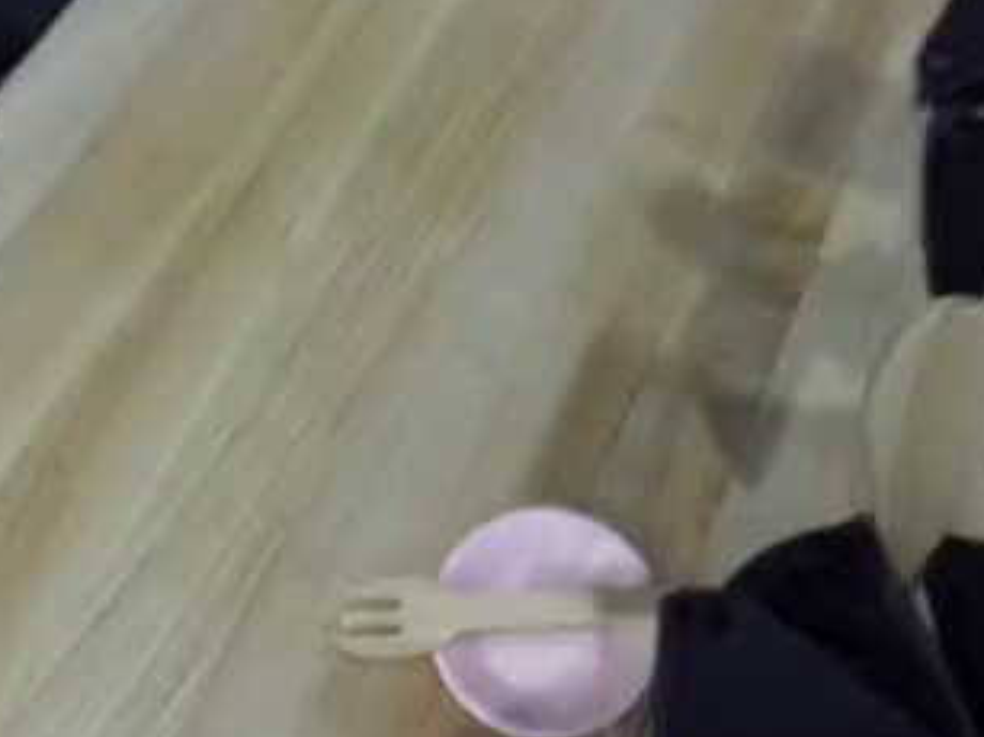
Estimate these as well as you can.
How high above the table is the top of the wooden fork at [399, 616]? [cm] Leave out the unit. 1.8
